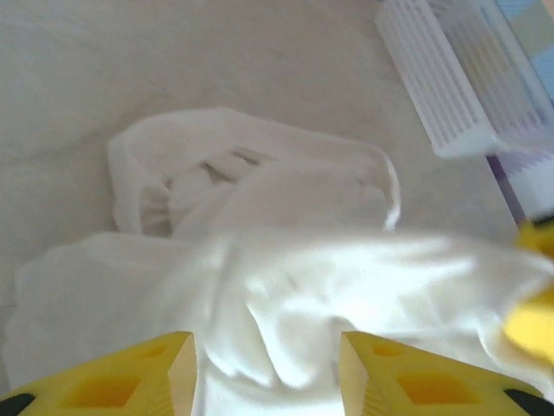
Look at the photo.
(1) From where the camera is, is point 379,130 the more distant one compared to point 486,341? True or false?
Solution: True.
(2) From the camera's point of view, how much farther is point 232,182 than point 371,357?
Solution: Roughly 317 mm.
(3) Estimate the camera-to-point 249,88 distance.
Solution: It's roughly 455 mm from the lens.
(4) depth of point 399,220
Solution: Maybe 508 mm.
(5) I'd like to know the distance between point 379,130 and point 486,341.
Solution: That's roughly 457 mm.
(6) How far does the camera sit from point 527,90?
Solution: Point 527,90 sits about 685 mm away.
